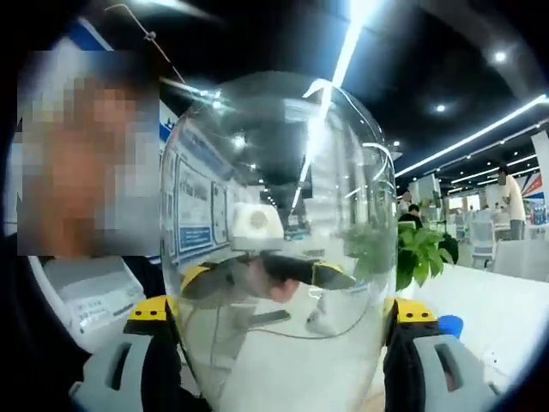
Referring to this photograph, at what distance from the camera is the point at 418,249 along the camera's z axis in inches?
16.27

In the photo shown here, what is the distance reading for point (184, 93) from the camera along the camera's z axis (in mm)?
1750

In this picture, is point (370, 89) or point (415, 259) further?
point (370, 89)

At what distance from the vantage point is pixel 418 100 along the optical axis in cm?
178.3

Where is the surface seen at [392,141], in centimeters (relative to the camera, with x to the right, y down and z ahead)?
(227.4, -142.9, 301.0)

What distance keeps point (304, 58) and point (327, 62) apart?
0.275 m

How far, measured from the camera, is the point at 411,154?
3.259 meters

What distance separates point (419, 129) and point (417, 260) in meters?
3.387

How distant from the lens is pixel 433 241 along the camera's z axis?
42.2 centimetres

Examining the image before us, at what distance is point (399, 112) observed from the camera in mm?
2205

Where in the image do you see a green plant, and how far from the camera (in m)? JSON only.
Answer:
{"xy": [419, 253], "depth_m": 0.406}

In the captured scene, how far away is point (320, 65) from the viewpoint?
162.2 cm

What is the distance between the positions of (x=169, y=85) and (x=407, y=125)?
3.768m

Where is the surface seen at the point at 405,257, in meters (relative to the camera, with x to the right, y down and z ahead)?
(0.371, 0.138, 0.438)

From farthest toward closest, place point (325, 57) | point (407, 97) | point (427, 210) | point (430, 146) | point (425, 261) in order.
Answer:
point (427, 210) > point (430, 146) > point (407, 97) > point (325, 57) > point (425, 261)

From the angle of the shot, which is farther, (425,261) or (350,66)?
(350,66)

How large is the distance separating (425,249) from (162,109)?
2555 millimetres

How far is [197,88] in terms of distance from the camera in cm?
183.2
